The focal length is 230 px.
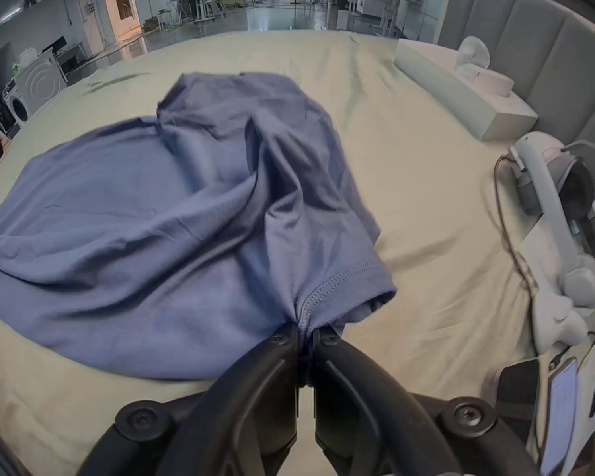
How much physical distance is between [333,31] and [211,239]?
0.807 m

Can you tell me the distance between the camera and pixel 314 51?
39.9 centimetres

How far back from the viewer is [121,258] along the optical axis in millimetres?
154

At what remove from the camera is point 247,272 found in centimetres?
16.0

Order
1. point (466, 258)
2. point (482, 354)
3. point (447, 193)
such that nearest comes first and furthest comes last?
point (482, 354)
point (466, 258)
point (447, 193)

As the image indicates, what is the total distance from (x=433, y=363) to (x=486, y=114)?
0.363 metres

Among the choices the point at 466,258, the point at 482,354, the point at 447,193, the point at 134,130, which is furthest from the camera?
the point at 134,130

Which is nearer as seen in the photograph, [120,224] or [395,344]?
[395,344]

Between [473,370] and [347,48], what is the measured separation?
2.141 ft

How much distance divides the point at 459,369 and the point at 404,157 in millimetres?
221

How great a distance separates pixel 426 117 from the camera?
27.6cm

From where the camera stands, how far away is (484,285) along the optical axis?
0.160 m

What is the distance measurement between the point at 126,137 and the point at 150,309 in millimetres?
260

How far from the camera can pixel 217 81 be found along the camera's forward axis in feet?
0.860

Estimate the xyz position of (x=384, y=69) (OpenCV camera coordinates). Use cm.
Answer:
(17.6, -34.4, 35.7)

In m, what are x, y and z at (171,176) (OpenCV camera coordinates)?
(-0.132, -0.064, 0.208)

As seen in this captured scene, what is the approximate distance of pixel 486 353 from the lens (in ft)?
0.433

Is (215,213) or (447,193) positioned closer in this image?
(215,213)

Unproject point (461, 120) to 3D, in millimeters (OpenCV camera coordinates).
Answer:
(281, -200, 286)

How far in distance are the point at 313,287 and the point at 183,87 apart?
302 millimetres

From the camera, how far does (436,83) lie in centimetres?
30.4

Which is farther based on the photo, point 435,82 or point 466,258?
point 435,82

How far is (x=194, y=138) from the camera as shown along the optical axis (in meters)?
0.214
